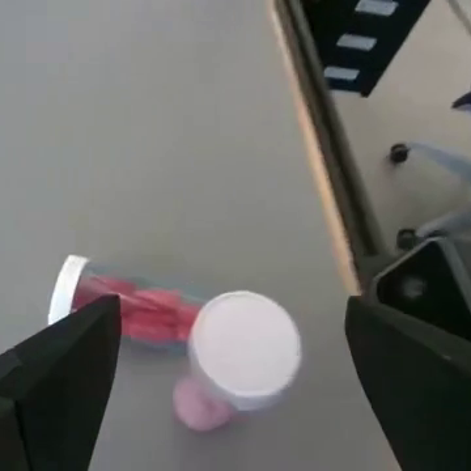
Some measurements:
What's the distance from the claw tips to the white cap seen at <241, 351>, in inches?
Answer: roughly 0.5 in
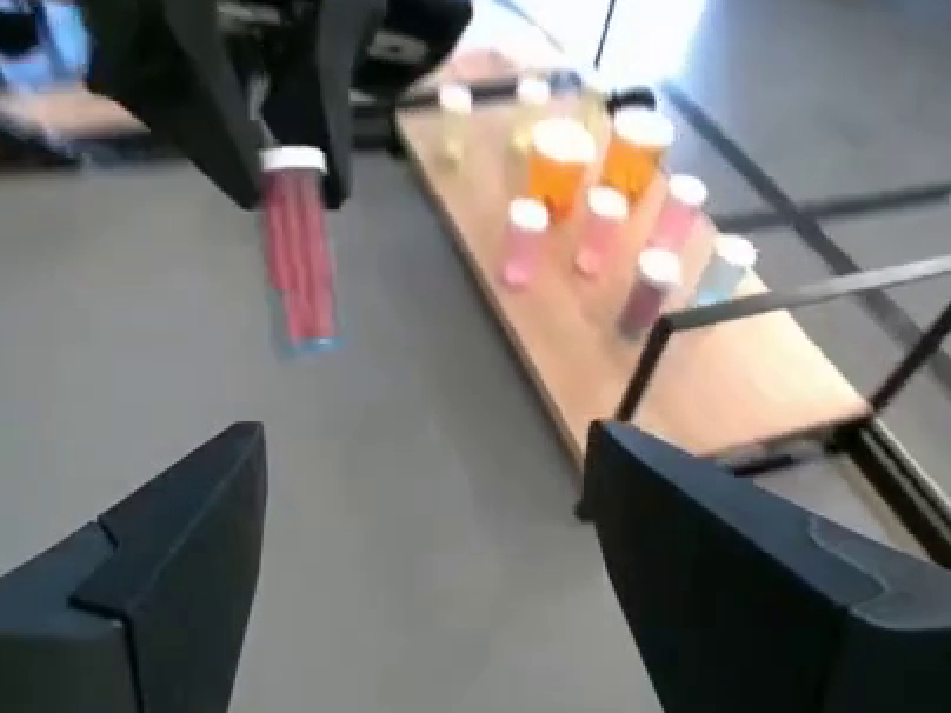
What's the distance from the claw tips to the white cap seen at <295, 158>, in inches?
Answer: roughly 5.7 in
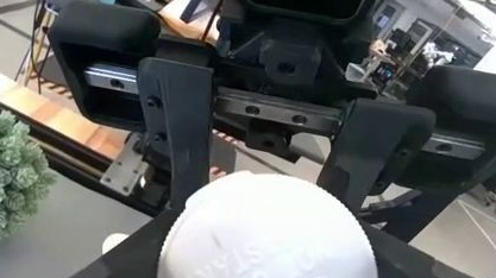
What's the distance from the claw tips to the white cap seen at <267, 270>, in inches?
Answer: roughly 1.5 in
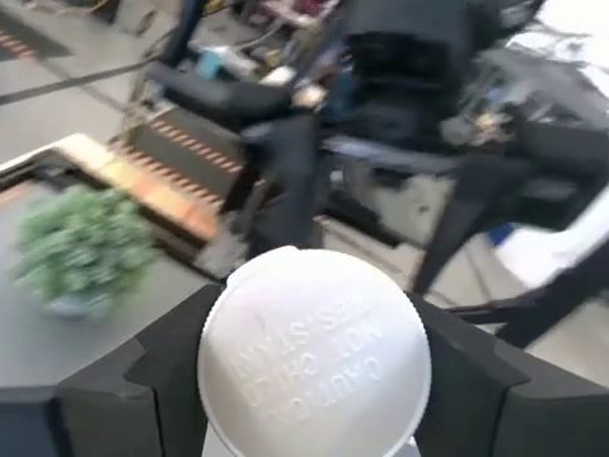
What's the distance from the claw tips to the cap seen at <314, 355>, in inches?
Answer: roughly 1.3 in
